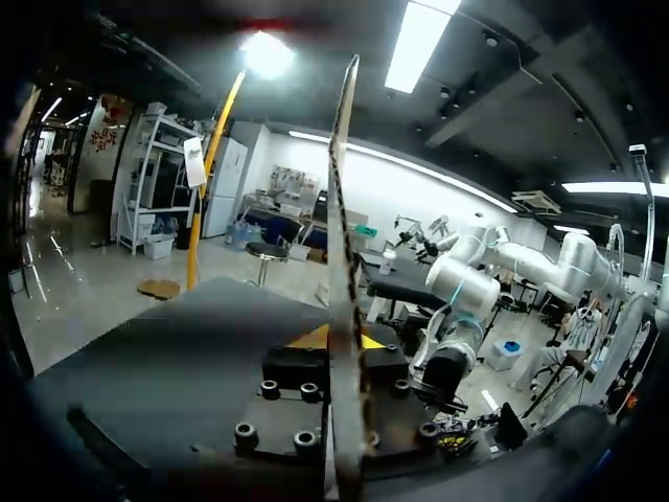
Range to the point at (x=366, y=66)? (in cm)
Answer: That's 239.1 centimetres.
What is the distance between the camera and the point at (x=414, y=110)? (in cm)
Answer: It's 331.9 centimetres away.
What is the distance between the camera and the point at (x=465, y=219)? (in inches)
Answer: Maybe 184.0 inches.
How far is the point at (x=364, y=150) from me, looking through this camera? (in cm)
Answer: Roughly 454.2 centimetres from the viewpoint.
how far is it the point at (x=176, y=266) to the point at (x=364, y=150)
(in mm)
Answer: That's roughly 4219 millimetres.
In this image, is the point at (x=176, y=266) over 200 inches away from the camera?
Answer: no
